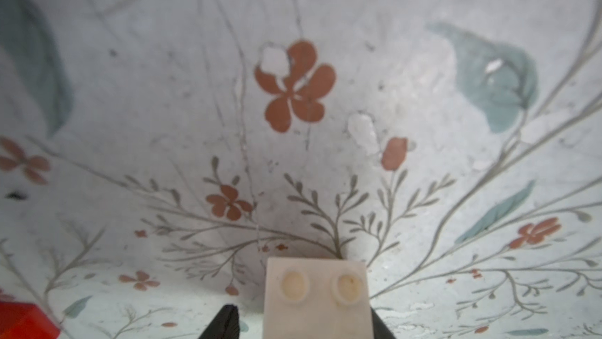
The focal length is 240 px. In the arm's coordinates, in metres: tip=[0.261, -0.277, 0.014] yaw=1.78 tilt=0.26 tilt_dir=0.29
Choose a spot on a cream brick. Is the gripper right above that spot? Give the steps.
Cream brick: at (317, 324)
Going straight down, the gripper lands at: (302, 295)
Error right in the image ≈ 0.005 m
Error up in the image ≈ 0.022 m, ignoring height (the point only appears below the landing spot because of the viewpoint)
Image right, in the arm's axes = (cos(yaw), sin(yaw)) = (cos(1.78), sin(1.78)) = (-0.208, 0.978)
Image up, in the arm's axes = (-sin(yaw), cos(yaw)) = (-0.978, -0.208)
Move = error right × image right + error up × image up = 0.005 × (-0.208, 0.978) + 0.022 × (-0.978, -0.208) = (-0.023, 0.000) m
New position = tip + move = (0.261, -0.277) + (-0.023, 0.000) = (0.238, -0.277) m
Length of the move = √((-0.023)² + 0.000²) = 0.023 m
Lined up (within 0.02 m)? 0.023 ≥ 0.02, so no
